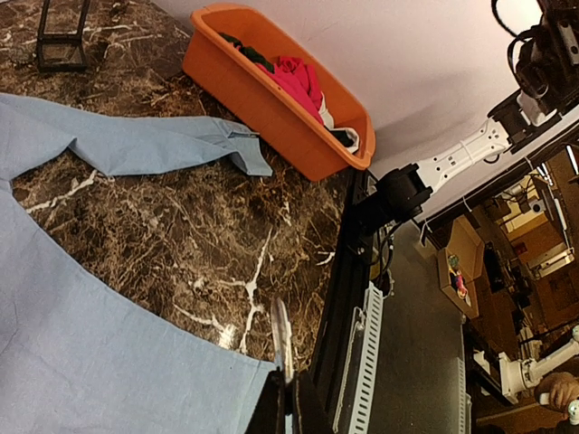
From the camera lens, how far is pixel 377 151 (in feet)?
2.400

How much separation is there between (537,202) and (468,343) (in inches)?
18.12

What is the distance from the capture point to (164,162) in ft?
1.094

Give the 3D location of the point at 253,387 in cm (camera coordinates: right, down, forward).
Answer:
(-2.9, 17.2, 28.4)

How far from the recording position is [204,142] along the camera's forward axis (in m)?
0.342

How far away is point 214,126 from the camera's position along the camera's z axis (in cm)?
44.2

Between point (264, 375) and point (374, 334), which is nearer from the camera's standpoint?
point (264, 375)

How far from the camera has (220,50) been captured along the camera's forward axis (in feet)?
1.330

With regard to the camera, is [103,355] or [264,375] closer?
[103,355]

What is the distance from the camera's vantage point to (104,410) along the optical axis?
186 millimetres

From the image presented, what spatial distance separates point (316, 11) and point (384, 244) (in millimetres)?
511

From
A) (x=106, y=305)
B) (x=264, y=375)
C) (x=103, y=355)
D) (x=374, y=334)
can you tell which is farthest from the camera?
(x=374, y=334)

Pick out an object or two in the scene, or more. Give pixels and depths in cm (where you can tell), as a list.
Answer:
- basket [262,99]: 44.4 cm
- brooch [281,340]
- shirt [82,344]: 20.4 cm

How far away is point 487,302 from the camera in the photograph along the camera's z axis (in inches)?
73.01

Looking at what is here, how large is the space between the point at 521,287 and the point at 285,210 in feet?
12.711

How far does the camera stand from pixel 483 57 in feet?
1.669

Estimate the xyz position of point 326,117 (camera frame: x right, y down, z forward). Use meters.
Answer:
(0.096, -0.217, 0.645)

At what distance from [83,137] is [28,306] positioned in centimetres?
17.3
